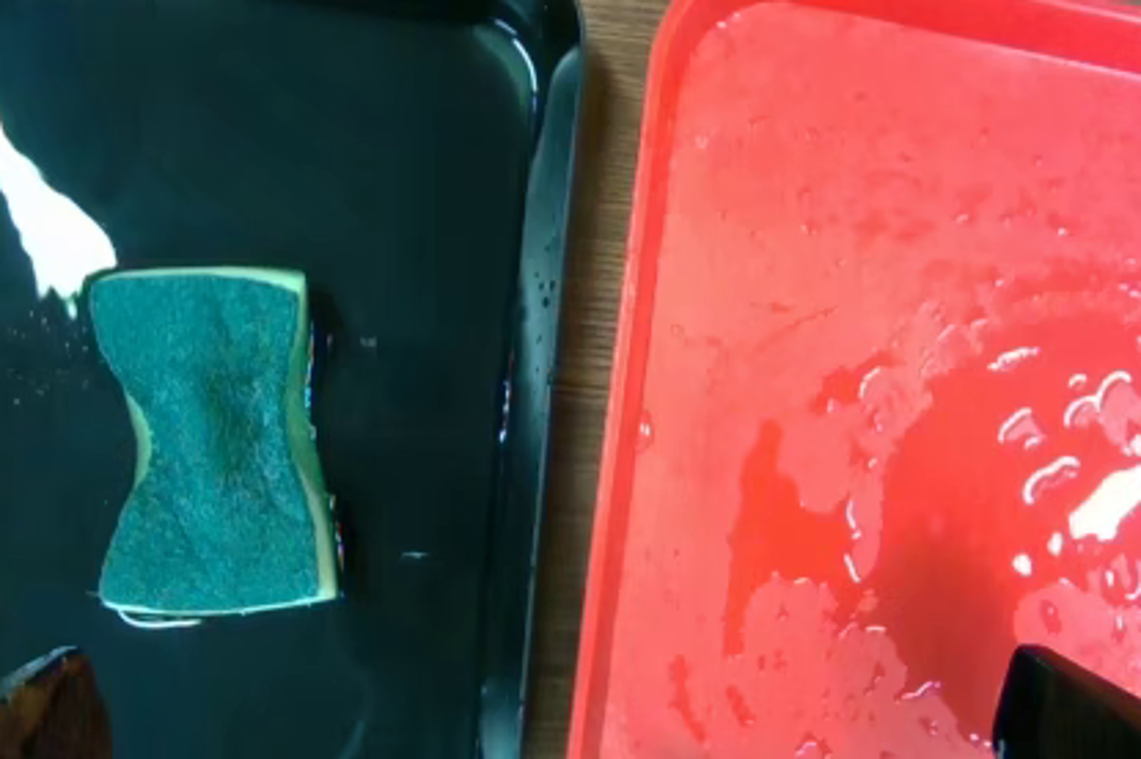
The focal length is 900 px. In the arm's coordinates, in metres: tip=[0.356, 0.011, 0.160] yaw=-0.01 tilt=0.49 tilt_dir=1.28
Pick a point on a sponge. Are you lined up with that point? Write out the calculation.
Sponge: pixel (226, 548)
Going straight down, the gripper lands at: (468, 502)
Error right in the image: about -0.063 m
Error up in the image: about -0.008 m
Image right, in the arm's axes = (cos(yaw), sin(yaw)) = (cos(-0.01), sin(-0.01)) = (1.000, -0.010)
Image up, in the arm's axes = (-sin(yaw), cos(yaw)) = (0.010, 1.000)
Move = error right * image right + error up * image up = -0.063 * (1.000, -0.010) + (-0.008) * (0.010, 1.000) = (-0.063, -0.007) m
New position = tip + move = (0.356, 0.011) + (-0.063, -0.007) = (0.293, 0.004) m
Distance to move = sqrt((-0.063)^2 + (-0.007)^2) = 0.063 m
Lined up (within 0.02 m)? 0.063 >= 0.02, so no
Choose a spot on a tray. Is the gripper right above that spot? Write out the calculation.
Tray: pixel (281, 75)
Going straight down, the gripper lands at: (468, 502)
Error right in the image: about -0.054 m
Error up in the image: about 0.122 m
Image right, in the arm's axes = (cos(yaw), sin(yaw)) = (cos(-0.01), sin(-0.01)) = (1.000, -0.010)
Image up, in the arm's axes = (-sin(yaw), cos(yaw)) = (0.010, 1.000)
Move = error right * image right + error up * image up = -0.054 * (1.000, -0.010) + 0.122 * (0.010, 1.000) = (-0.053, 0.123) m
New position = tip + move = (0.356, 0.011) + (-0.053, 0.123) = (0.303, 0.134) m
Distance to move = sqrt((-0.053)^2 + 0.123^2) = 0.134 m
Lined up (within 0.02 m)? 0.134 >= 0.02, so no
